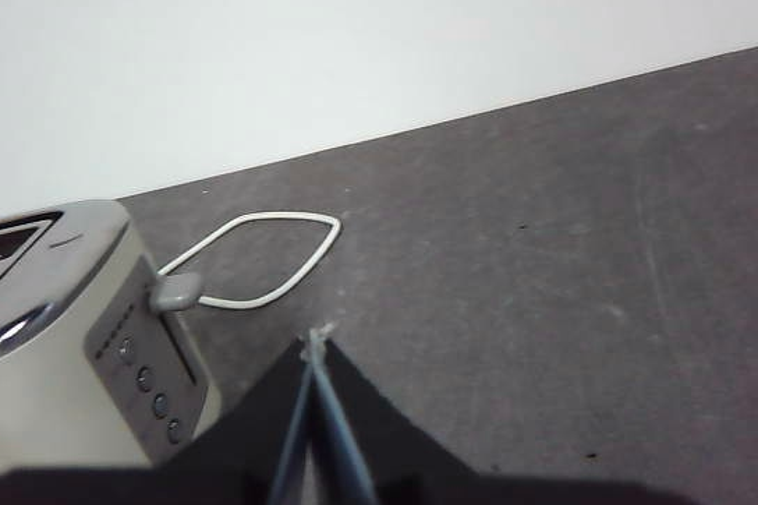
If you counted objects on each side of the photo's vertical midline, which side's count, left or right, would include the grey button located at (174, 431)? Return JSON. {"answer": "left"}
Suppose the camera faces due south. Is the grey button located at (174, 431) on the east or west side of the toaster located at (22, 349)? Return JSON. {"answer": "west"}
